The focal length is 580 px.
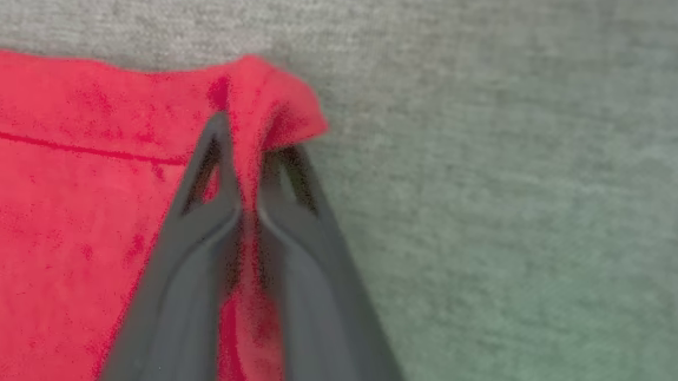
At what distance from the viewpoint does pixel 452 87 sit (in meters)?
0.098

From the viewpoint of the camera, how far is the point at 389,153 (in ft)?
0.329

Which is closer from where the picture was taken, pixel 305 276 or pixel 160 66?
pixel 305 276

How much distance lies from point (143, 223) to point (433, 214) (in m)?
0.051

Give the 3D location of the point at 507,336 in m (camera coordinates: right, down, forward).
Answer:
(0.026, 0.023, 0.102)

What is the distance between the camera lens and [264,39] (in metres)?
0.100

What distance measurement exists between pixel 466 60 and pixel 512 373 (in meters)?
0.050

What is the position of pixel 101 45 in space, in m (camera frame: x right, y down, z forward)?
(-0.046, -0.028, 0.104)

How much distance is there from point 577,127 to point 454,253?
2.7 centimetres

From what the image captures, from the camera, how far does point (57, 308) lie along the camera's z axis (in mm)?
108

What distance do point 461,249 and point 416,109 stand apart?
0.078 ft

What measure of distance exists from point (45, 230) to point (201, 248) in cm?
5.1

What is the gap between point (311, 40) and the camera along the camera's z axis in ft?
0.326

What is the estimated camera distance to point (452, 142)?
0.099 metres

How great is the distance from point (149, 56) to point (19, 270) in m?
0.050

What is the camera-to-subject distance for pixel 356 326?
2.69 inches

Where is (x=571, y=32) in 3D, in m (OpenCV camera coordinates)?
(0.036, -0.025, 0.095)

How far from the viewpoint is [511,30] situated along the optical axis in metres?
0.096

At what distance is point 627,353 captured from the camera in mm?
100

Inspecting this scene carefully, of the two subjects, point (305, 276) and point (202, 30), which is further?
point (202, 30)
